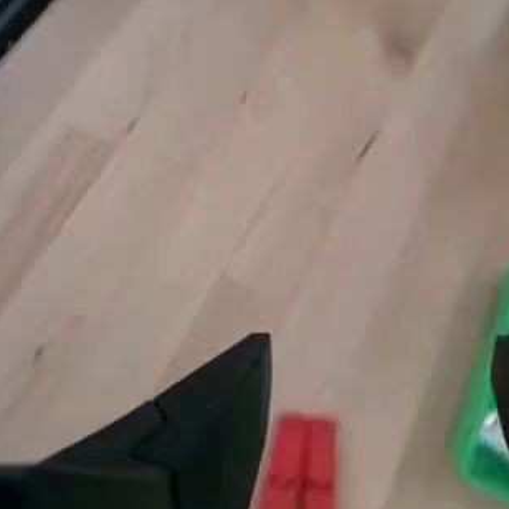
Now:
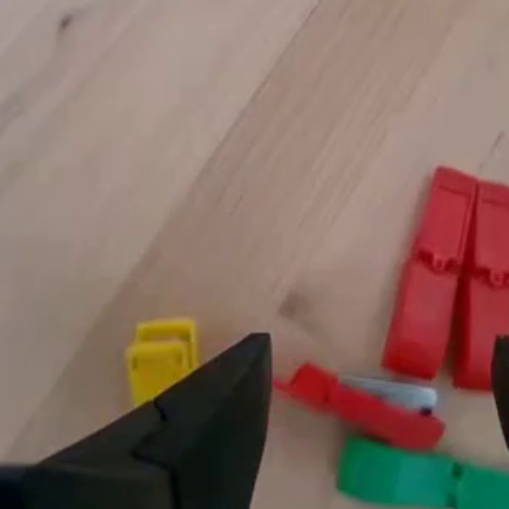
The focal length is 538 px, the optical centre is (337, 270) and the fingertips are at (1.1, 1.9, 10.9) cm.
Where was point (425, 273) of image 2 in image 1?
[273, 491]
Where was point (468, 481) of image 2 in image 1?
out of view
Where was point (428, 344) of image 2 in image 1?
out of view
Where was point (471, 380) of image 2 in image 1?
out of view
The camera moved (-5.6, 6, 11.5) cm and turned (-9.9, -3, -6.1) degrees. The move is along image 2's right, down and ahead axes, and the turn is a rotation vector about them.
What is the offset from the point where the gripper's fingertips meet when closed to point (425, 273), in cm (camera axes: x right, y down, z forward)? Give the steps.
Match in image 1: (273, 491)
Lens distortion: small
Corrected for the turn = (273, 491) rotated by (9.9, 3, 6.1) degrees = (287, 382)
Parallax in x = 287 - 425 = -138 px
Pixels from centre = 287 - 337 = -50 px
Depth = (focal length * move right - pixels from centre * move ahead) / parallax = (538 * (-5.6) - (-50) * 11.5) / (-138) = (-3012.8 - (-575)) / (-138) = -2437.8 / (-138) = 17.7 cm
Right of the camera = (x - centre x) * depth / focal length = (425 - 337) * 17.7 / 538 = 2.9 cm
Down from the camera = (y - centre y) * depth / focal length = (273 - 270) * 17.7 / 538 = 0.1 cm
Offset = (right, down, depth) - fingertips = (2.9, 0.1, 17.7) - (1.1, 1.9, 10.9) = (1.8, -1.8, 6.8) cm
Is that point where the fingertips would close? no
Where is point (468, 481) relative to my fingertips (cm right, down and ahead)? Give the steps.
Match in image 1: out of view, so can't triangulate
Estimated depth ~ 17.4 cm
Right of the camera = (x - centre x) * depth / focal length = (468 - 337) * 17.4 / 538 = 4.2 cm
Down from the camera = (y - centre y) * depth / focal length = (481 - 270) * 17.4 / 538 = 6.8 cm
Offset = (right, down, depth) - fingertips = (4.2, 6.8, 17.4) - (1.1, 1.9, 10.9) = (3.1, 4.9, 6.5) cm
Is that point where the fingertips would close? no
